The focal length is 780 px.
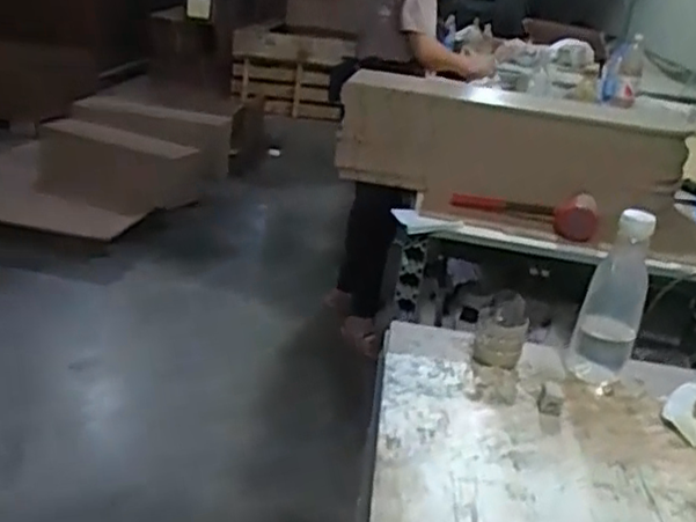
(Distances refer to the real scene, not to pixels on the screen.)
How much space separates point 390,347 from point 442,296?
1.027 meters

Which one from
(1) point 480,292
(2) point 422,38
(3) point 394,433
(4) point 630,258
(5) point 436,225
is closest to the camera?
(3) point 394,433

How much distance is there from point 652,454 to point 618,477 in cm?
8.2

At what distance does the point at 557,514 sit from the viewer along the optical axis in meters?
0.759

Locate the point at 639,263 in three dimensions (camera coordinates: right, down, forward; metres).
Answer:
(0.373, 0.003, 0.997)

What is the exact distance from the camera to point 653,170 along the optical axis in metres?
1.963

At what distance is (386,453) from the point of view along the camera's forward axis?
31.99 inches

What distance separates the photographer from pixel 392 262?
117.64 inches

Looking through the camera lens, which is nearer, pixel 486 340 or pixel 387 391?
pixel 387 391

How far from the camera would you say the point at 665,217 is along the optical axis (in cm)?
201.5

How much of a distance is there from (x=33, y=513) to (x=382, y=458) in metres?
1.670

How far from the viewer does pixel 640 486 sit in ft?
2.708

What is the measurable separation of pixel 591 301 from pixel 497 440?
27.1 cm

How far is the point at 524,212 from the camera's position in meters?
1.714

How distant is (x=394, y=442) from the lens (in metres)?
0.834

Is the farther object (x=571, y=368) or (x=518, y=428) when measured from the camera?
(x=571, y=368)

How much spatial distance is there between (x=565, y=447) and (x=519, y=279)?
111.1 cm

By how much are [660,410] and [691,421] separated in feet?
0.138

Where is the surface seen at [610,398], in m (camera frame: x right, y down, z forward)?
(0.336, 0.176, 0.993)

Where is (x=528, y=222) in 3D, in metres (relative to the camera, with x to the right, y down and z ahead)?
(0.398, -0.084, 1.717)

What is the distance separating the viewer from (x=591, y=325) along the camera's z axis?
1038 millimetres

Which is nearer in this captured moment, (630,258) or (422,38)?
(630,258)

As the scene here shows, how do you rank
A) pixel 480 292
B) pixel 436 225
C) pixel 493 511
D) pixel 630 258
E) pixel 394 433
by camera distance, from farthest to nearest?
pixel 480 292 > pixel 436 225 > pixel 630 258 > pixel 394 433 > pixel 493 511
